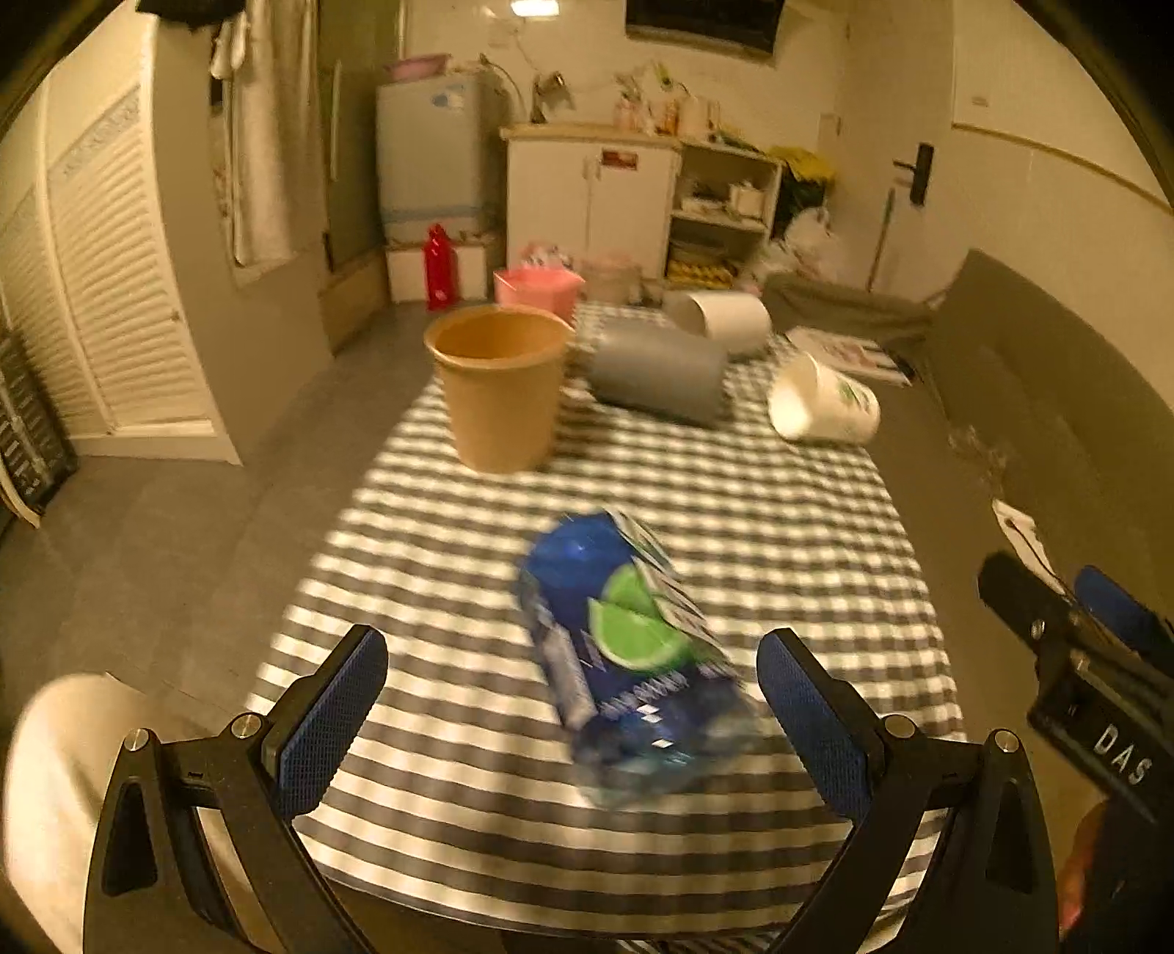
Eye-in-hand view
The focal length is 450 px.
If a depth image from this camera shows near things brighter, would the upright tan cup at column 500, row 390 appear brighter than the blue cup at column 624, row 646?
no
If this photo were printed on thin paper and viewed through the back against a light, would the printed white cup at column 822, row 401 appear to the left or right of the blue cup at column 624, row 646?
left
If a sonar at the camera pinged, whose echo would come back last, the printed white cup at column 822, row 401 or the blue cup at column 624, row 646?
the printed white cup
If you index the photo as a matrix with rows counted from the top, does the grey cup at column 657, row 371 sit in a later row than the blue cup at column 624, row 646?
no
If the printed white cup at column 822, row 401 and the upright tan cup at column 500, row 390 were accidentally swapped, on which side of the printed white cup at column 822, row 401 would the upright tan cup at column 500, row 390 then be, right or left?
right
